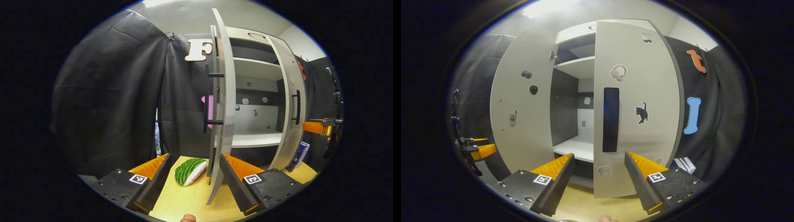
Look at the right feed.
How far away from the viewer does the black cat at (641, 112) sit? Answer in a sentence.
The distance from the camera to the black cat at (641, 112) is 0.230 m.
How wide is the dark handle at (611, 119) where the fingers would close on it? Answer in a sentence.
The width of the dark handle at (611, 119) is 0.037 m.
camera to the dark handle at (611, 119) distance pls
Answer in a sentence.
The picture puts the dark handle at (611, 119) at a depth of 0.232 m.
